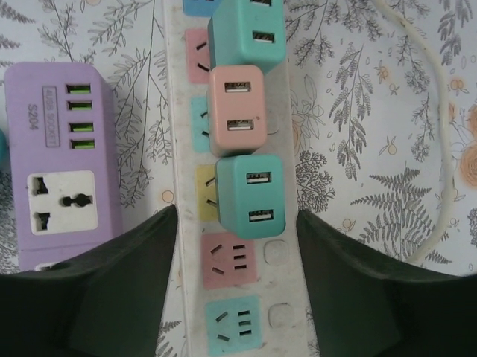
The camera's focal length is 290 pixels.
Tell me the distance from the viewpoint to the teal plug at pixel (250, 197). (in millimeters) Number only.
138
How far forward must the end effector still travel before its fingertips draw even with the pink plug at pixel (236, 109) in millimeters? Number only.
31
